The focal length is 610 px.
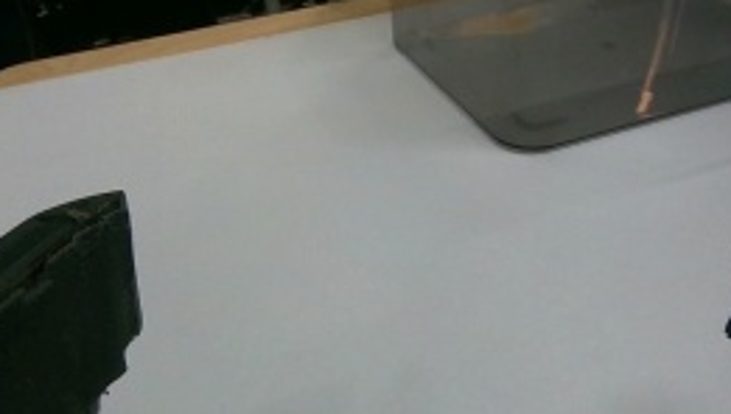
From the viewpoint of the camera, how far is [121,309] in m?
0.086

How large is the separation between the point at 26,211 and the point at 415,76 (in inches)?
8.37

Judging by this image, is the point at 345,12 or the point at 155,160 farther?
the point at 345,12

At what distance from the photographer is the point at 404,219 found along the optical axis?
0.821 feet

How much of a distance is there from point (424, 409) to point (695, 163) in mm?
173

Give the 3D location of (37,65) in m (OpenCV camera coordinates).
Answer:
(-0.249, -0.108, 0.464)

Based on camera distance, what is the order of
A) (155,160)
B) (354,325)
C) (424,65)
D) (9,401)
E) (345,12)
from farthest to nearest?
(345,12) > (424,65) > (155,160) > (354,325) > (9,401)

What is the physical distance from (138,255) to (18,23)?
4.203 feet

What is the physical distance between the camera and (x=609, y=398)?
177 mm

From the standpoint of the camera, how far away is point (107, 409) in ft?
0.620

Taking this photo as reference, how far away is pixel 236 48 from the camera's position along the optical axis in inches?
15.98

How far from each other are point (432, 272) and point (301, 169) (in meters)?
0.092

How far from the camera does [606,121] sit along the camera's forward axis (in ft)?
0.923

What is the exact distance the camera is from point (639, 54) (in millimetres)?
265

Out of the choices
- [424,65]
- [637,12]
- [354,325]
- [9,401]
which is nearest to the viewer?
[9,401]

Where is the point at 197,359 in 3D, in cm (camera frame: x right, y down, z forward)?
(-5.5, 5.0, 20.2)

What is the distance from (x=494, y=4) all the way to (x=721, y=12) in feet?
0.348

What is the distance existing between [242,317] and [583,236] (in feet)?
0.432

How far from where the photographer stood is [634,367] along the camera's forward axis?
185mm

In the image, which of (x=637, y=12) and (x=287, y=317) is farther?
(x=637, y=12)

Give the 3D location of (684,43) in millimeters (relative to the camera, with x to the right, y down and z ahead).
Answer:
(144, -74, 270)

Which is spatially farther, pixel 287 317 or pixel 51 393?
pixel 287 317

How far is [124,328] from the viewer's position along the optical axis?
0.284ft
